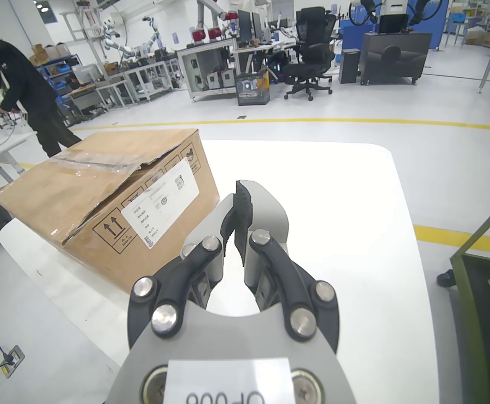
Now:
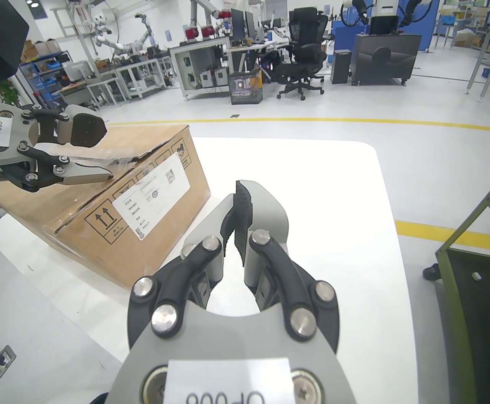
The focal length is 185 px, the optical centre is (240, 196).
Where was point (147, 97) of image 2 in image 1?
[155, 99]
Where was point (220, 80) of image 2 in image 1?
[227, 82]
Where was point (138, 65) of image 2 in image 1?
[146, 68]
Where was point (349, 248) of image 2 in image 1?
[367, 259]
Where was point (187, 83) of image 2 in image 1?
[194, 85]
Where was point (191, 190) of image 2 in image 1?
[200, 196]
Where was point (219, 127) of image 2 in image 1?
[226, 129]
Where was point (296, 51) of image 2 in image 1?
[304, 51]
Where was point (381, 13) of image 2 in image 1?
[390, 11]
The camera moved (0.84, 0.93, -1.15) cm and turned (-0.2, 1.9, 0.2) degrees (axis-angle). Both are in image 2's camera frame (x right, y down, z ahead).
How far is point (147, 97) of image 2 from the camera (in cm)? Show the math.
Same point in image 1: (155, 99)
Lens distortion: small
Without the rotation = (155, 99) rotated by (0.2, -1.9, -0.2) degrees = (147, 97)
Disparity in x = 147 - 147 = 0 px, too small to triangulate
Depth ≈ 413.8 cm
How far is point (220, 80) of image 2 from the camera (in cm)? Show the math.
Same point in image 1: (227, 82)
Lens distortion: small
Without the rotation = (227, 82) rotated by (0.2, -1.9, -0.2) degrees = (220, 81)
Disparity in y = 81 - 80 = 1 px, too small to triangulate
Depth ≈ 306.4 cm
